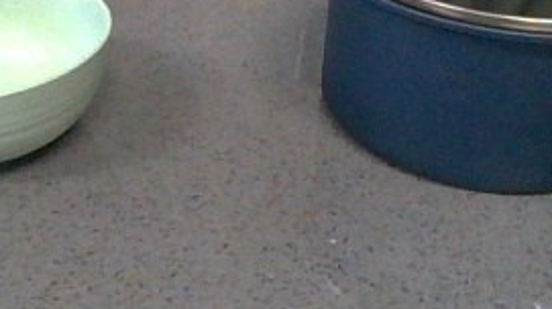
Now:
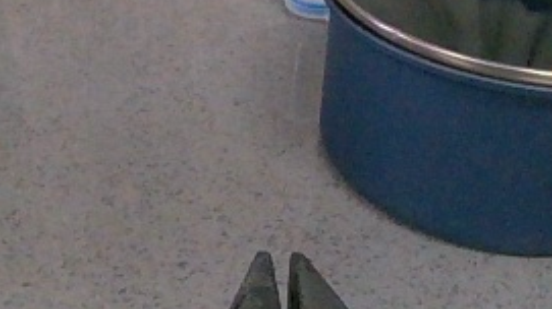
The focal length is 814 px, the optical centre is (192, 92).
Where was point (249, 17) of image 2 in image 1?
out of view
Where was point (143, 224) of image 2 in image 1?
[160, 164]
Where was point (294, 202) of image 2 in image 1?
[297, 148]
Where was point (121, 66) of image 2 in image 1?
[138, 33]
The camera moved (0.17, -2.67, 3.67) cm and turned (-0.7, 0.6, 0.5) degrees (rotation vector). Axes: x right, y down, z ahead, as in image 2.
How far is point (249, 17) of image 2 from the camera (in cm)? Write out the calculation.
Match in image 1: out of view, so can't triangulate
Depth by eye ~ 52.1 cm
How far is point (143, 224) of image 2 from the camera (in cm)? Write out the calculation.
Match in image 1: (160, 164)
Lens distortion: small
With the camera's turn undone = (160, 164) rotated by (0.7, -0.6, -0.5) degrees = (152, 154)
Disparity in y = 154 - 224 = -70 px
Pixels from centre = 154 - 92 = 62 px
Depth = (focal length * move down - pixels from centre * move ahead) / disparity = (814 * (-2.67) - 62 * 3.67) / (-70) = (-2173.38 - 227.54) / (-70) = -2400.92 / (-70) = 34.3 cm
